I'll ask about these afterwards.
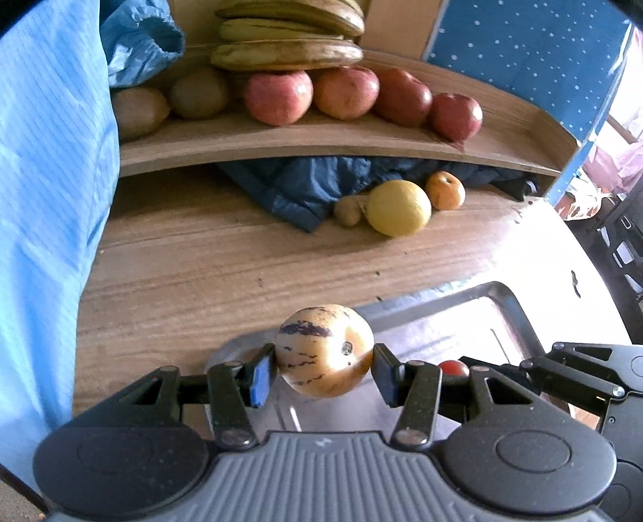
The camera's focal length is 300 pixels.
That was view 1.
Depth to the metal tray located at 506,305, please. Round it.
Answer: Around 10 inches
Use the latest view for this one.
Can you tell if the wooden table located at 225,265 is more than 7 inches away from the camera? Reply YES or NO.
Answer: YES
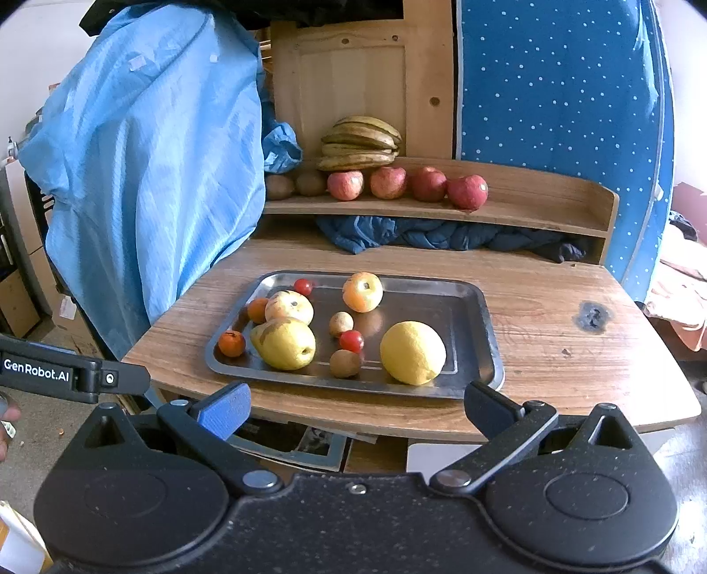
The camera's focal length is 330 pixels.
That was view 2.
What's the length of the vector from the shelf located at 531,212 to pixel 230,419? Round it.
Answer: Around 23 inches
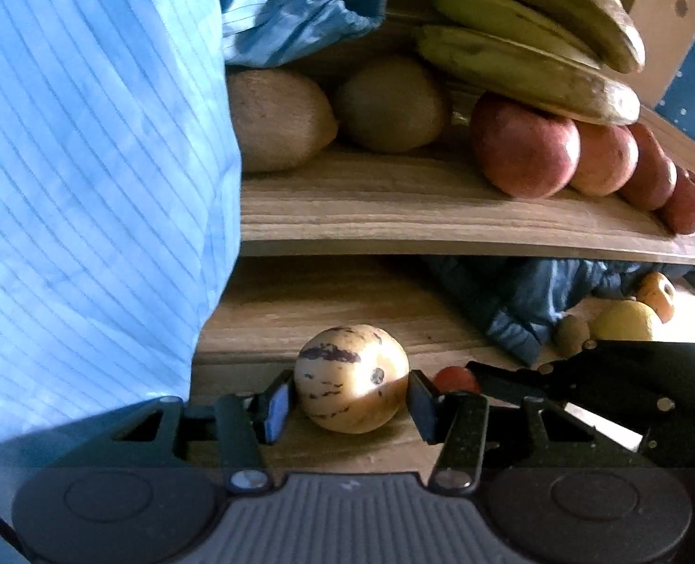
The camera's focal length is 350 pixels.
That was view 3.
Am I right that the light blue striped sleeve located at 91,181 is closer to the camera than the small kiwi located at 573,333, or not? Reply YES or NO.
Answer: YES
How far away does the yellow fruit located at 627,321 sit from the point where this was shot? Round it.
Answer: Around 7 inches
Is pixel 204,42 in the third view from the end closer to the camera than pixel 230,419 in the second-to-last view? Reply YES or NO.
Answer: NO
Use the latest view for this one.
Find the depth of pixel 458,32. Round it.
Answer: Around 5 inches
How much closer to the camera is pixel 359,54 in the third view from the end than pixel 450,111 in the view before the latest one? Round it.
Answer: 12 inches
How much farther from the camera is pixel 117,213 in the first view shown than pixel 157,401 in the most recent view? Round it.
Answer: 6 inches
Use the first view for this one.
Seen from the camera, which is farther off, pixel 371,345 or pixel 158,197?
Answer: Pixel 158,197
